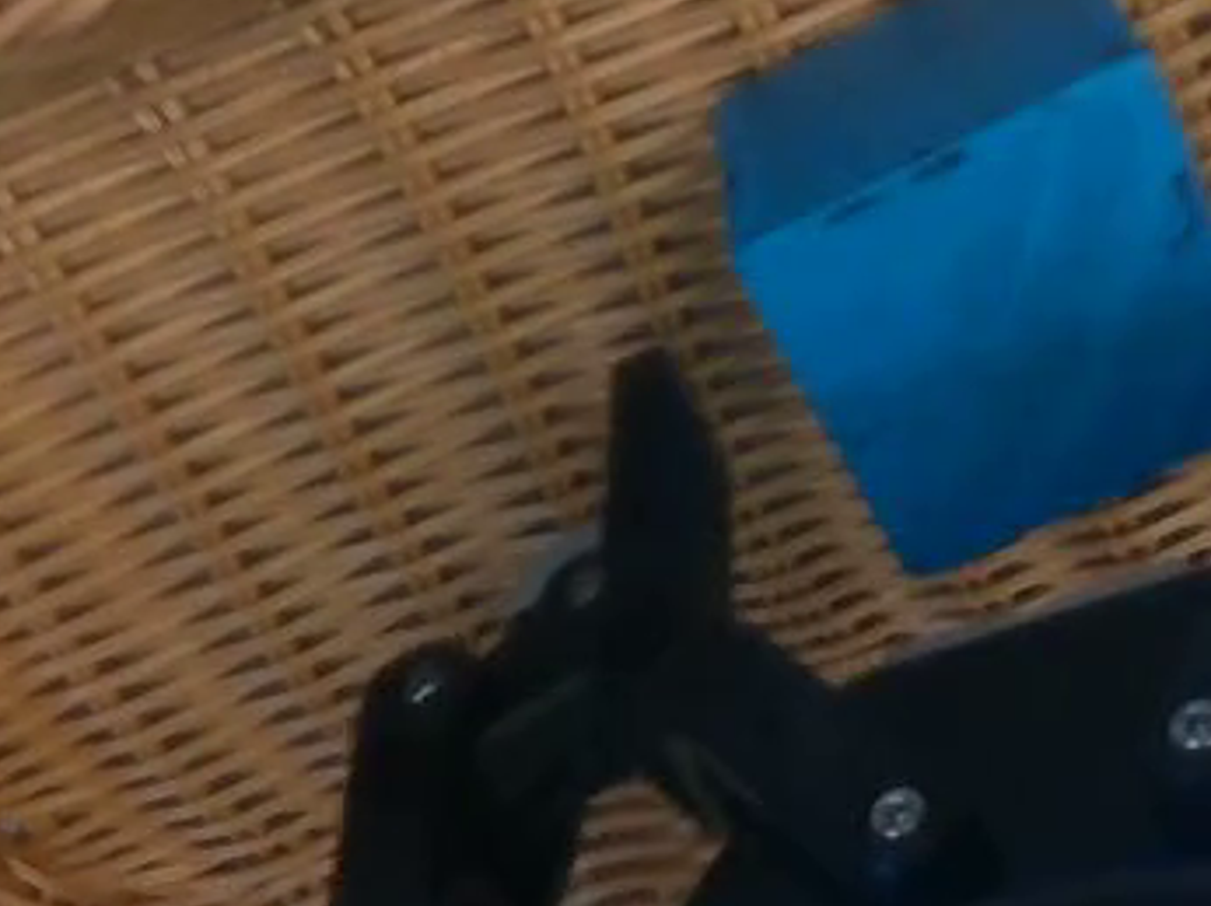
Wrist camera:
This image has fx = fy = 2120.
Query: would the blue cube be more than 8 cm across
Result: no
Query: Please give distance of the blue cube at (1002, 250) from the wicker basket at (110, 453). (in cm)
Result: 14.0 cm
Query: Which sits closer to the camera, the blue cube or the wicker basket, in this frame?
Result: the blue cube
